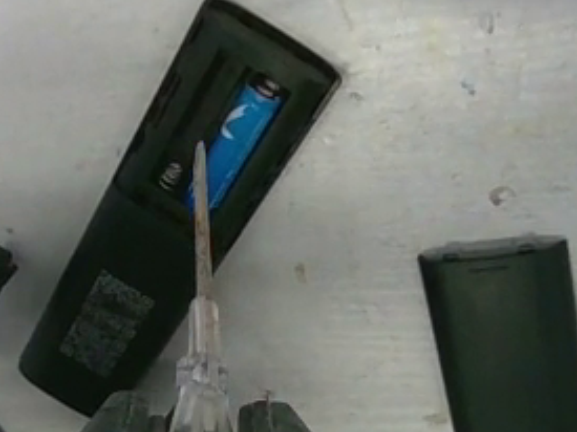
what is distance of point (24,328) to the camera
A rough figure will do. Say it as you would aloud.
Thirty-one centimetres.
camera to point (309,196) distance pls
A rough figure will do. Say it as you would aloud.
Twenty-six centimetres.
Tell me how far into the scene point (131,101) sits, measured from the camera. A rough figure will do. Say it as you would aloud.
Twenty-six centimetres.
Which is more close to camera, point (215,72) or point (286,307)?
Point (215,72).
what depth is point (542,225) at
A rough figure will do. Say it as you would aloud.
Twenty-five centimetres.
Let me know the depth of point (494,382). A rough figure will do. Say it as you would aloud.
Twenty-seven centimetres.
